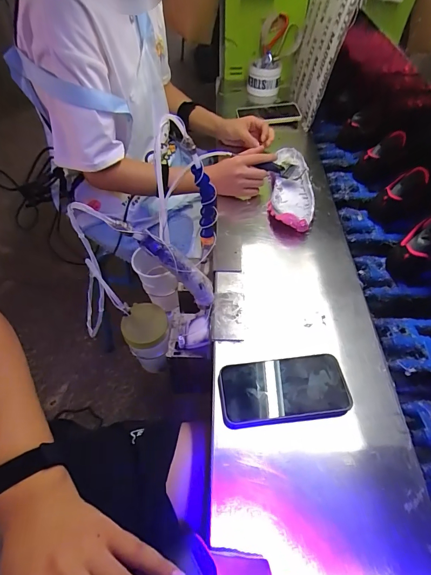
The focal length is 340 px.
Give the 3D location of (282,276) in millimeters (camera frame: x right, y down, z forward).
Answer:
(114, -19, 575)

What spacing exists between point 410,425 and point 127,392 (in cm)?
102.4

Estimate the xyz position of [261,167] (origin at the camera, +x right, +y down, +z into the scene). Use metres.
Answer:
(0.092, -0.243, 0.690)

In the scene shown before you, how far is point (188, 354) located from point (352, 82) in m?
0.88

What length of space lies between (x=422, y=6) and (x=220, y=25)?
2.040 feet

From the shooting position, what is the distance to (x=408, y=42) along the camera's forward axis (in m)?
1.06

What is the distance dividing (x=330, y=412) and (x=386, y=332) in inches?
7.99

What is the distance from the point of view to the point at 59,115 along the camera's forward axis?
1.983ft

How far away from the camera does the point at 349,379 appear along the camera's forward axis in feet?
1.55

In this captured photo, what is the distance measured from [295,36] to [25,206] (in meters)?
0.89

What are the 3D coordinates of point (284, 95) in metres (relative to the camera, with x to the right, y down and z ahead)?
(0.225, -0.620, 1.103)

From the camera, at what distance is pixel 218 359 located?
48.8 centimetres

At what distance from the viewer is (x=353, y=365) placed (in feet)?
1.58

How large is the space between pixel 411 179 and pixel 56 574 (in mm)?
761

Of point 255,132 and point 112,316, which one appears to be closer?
point 255,132

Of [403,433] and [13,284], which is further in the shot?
[13,284]

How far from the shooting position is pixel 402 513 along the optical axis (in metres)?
0.37

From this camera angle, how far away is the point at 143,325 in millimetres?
552

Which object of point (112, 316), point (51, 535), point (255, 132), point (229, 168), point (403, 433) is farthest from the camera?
point (112, 316)

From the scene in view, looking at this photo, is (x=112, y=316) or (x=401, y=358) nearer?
(x=401, y=358)

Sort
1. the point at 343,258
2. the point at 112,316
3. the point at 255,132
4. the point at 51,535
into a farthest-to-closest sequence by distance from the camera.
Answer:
the point at 112,316
the point at 255,132
the point at 343,258
the point at 51,535

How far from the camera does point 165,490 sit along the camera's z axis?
1.613 feet

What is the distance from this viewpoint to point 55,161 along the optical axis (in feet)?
2.34
